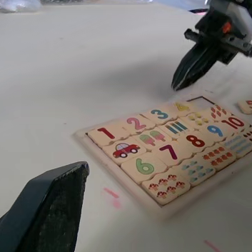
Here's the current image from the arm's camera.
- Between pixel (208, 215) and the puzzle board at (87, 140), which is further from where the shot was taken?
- the puzzle board at (87, 140)
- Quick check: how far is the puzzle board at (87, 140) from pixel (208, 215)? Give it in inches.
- 5.1 in
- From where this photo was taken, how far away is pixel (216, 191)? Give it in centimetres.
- 23.5 cm
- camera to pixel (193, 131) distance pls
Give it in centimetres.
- 30.3 cm
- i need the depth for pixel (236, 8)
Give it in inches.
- 12.0 in
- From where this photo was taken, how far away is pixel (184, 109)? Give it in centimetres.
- 34.0 cm
